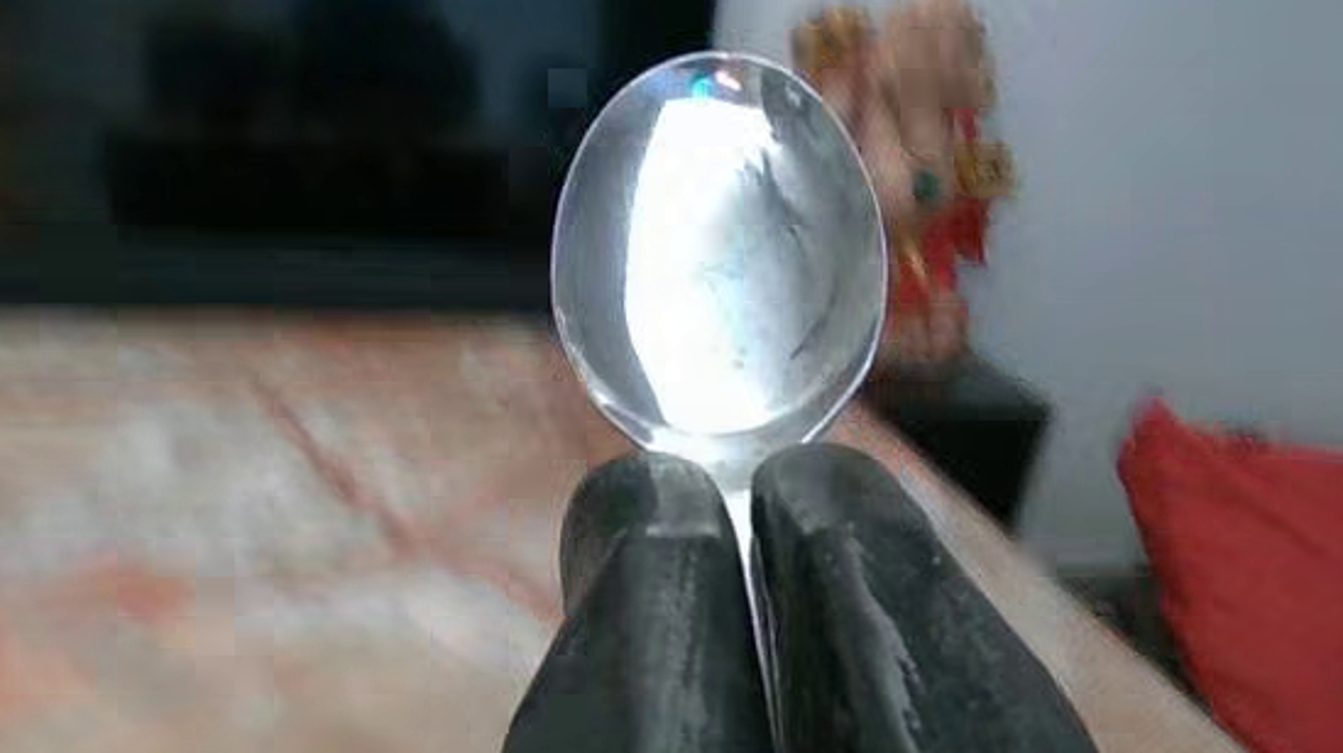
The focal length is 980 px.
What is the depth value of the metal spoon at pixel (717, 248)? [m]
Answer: About 0.118 m.
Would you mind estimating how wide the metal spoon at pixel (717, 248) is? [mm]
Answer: Something like 43 mm.
